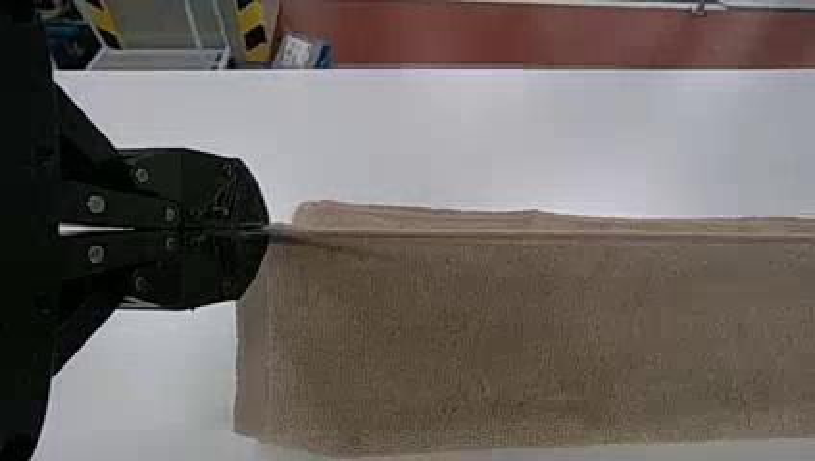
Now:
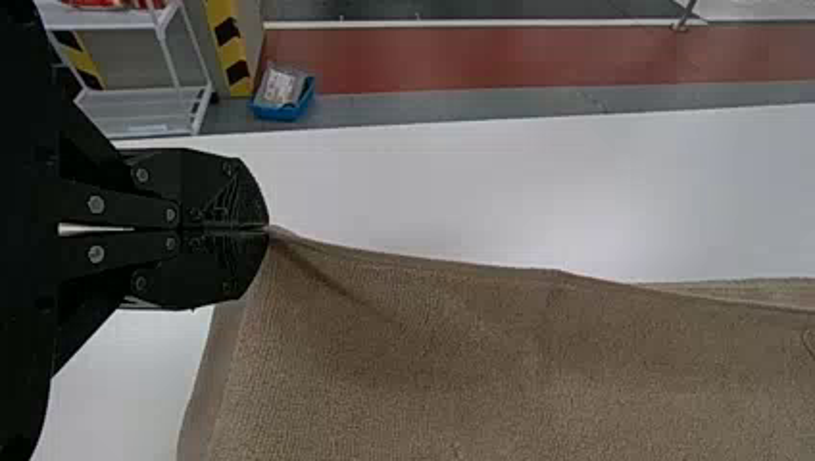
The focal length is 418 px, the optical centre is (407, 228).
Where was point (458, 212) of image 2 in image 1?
[496, 142]
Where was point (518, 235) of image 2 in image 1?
[550, 163]
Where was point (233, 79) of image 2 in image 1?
[250, 45]
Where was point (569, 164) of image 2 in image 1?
[596, 108]
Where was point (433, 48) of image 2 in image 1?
[449, 22]
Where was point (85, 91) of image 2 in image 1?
[104, 50]
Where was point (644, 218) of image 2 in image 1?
[664, 155]
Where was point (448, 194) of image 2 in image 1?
[487, 128]
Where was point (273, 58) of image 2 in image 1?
[290, 25]
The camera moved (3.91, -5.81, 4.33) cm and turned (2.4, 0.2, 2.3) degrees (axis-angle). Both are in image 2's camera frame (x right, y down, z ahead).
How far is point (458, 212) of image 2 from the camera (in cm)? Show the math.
Match in image 1: (496, 142)
Lens distortion: small
With the camera's turn undone = (496, 142) rotated by (-2.4, -0.2, -2.3) degrees = (491, 157)
Shift in y = 157 − 212 = -55 px
Pixels from centre = 157 − 228 = -71 px
Depth = (focal length × move down − pixels from centre × move ahead) ÷ shift = (418 × (-5.81) − (-71) × 4.33) ÷ (-55) = (-2428.58 − (-307.43)) ÷ (-55) = -2121.15 ÷ (-55) = 38.6 cm
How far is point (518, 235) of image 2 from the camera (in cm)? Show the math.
Match in image 1: (550, 163)
Lens distortion: small
With the camera's turn undone = (550, 163) rotated by (-2.4, -0.2, -2.3) degrees = (545, 175)
Shift in y = 175 − 235 = -60 px
Pixels from centre = 175 − 228 = -53 px
Depth = (focal length × move down − pixels from centre × move ahead) ÷ shift = (418 × (-5.81) − (-53) × 4.33) ÷ (-60) = (-2428.58 − (-229.49)) ÷ (-60) = -2199.09 ÷ (-60) = 36.7 cm
